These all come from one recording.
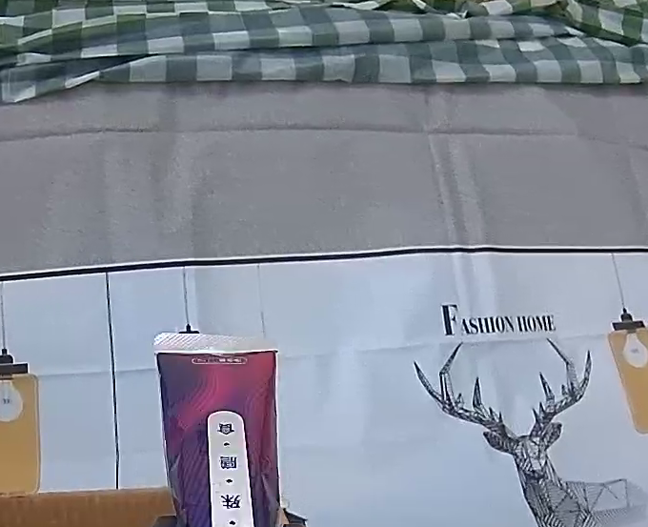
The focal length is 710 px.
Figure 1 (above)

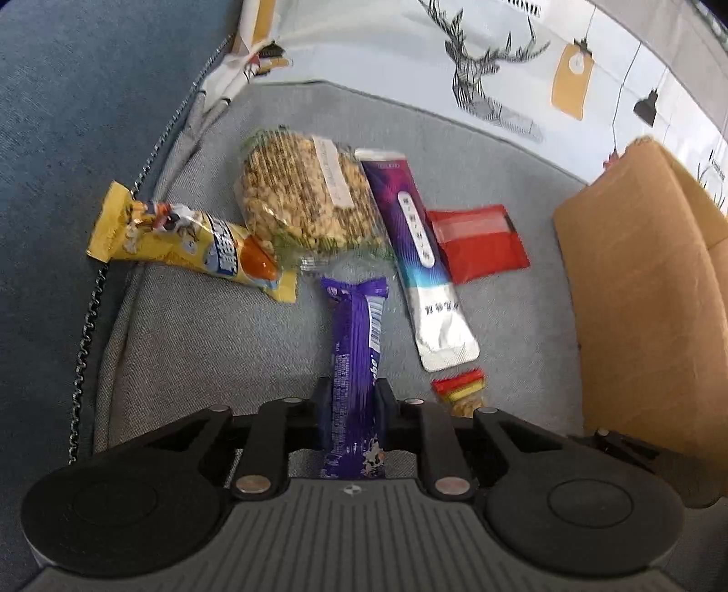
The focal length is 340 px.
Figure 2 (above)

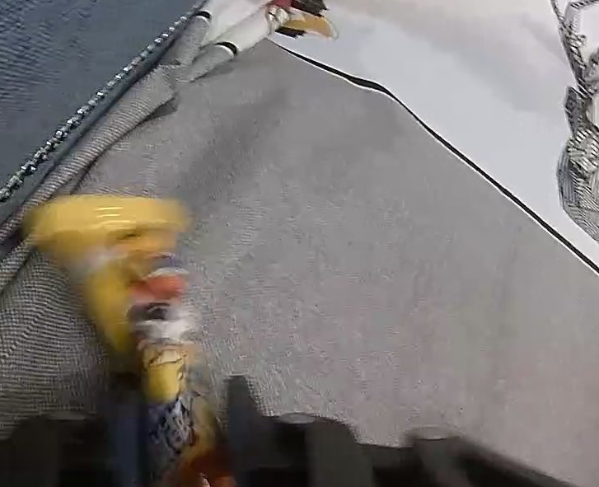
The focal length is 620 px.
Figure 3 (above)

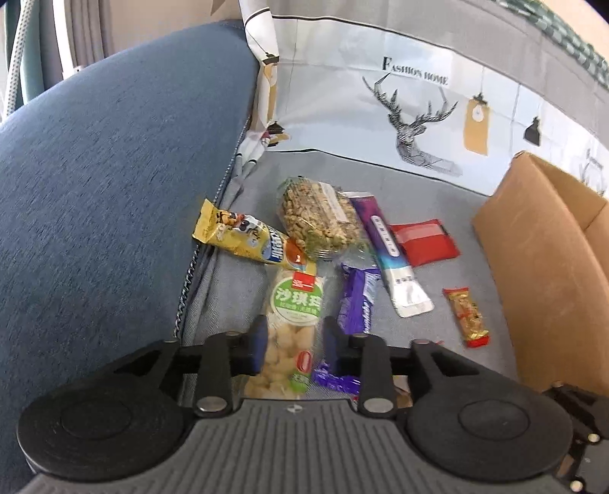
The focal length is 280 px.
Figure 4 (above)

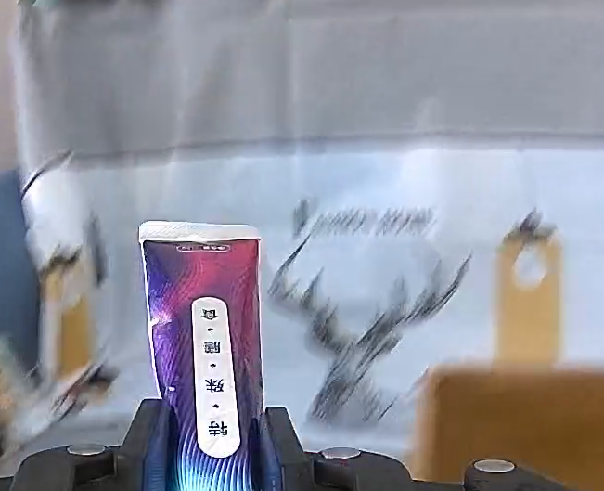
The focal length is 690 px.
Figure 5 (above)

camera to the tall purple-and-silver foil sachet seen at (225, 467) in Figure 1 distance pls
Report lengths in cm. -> 11.6 centimetres.
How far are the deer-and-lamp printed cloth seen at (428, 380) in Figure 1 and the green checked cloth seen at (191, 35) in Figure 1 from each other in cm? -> 38.9 centimetres.
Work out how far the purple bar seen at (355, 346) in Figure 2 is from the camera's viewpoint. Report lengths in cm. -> 15.1 centimetres.
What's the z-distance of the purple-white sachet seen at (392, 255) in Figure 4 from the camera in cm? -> 27.0 centimetres.
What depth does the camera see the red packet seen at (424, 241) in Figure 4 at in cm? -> 29.0 centimetres.
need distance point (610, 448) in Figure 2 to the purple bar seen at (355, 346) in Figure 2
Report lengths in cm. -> 14.9 centimetres.
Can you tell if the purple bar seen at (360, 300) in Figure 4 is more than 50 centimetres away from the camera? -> No.
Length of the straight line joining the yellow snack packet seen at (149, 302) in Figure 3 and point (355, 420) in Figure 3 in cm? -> 9.6 centimetres.
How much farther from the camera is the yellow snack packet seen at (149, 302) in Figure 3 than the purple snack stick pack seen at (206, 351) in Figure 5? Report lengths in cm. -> 2.7 centimetres.
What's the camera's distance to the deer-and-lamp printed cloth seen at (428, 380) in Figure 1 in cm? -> 63.8 centimetres.
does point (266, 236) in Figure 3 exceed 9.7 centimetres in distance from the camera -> Yes.
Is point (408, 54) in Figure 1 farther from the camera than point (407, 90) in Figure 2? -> Yes.
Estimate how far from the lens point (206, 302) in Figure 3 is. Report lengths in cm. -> 20.4 centimetres.
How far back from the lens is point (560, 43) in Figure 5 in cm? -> 58.7 centimetres.
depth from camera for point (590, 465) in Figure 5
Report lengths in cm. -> 37.0 centimetres.
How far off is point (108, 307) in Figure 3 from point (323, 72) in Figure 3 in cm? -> 21.6 centimetres.
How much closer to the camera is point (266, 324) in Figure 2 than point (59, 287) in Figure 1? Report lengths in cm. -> 42.4 centimetres.
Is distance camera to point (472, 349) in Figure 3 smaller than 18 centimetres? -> No.
